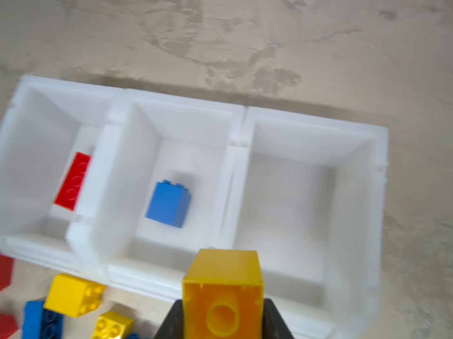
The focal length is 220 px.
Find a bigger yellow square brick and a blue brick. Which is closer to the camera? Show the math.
Bigger yellow square brick: pixel (223, 280), depth ≈ 7.7 cm
Blue brick: pixel (167, 210), depth ≈ 22.8 cm
Compare the depths: 7.7 < 22.8
Answer: bigger yellow square brick
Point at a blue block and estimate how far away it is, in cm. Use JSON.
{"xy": [42, 326], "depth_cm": 23.1}
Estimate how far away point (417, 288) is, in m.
0.223
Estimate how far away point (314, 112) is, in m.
0.275
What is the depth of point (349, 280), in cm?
18.1
